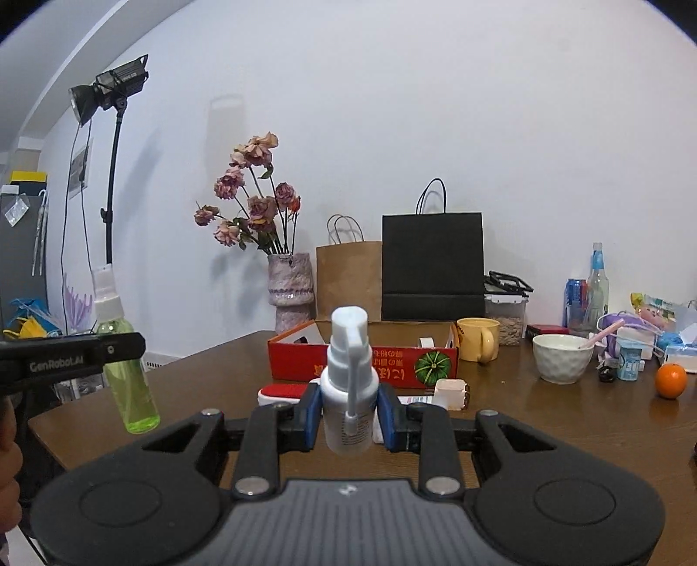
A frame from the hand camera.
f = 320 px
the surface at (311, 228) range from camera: 38.3 inches.
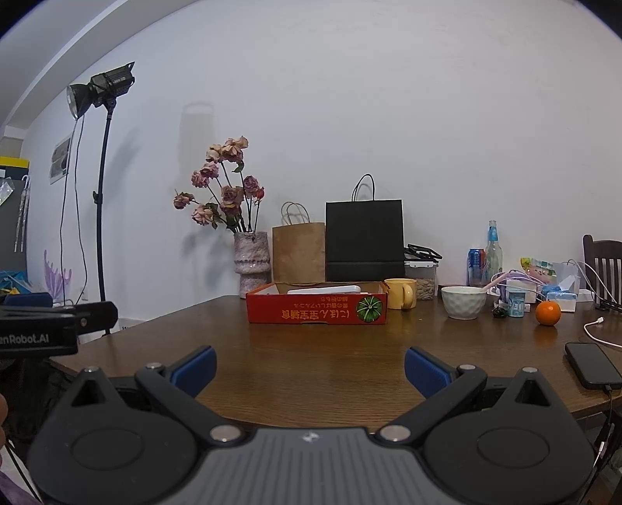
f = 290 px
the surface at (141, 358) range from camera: 17.2 inches.
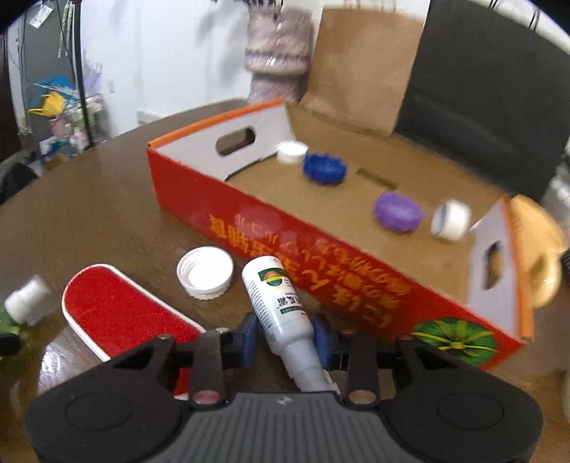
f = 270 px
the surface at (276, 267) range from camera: 6.4 inches.
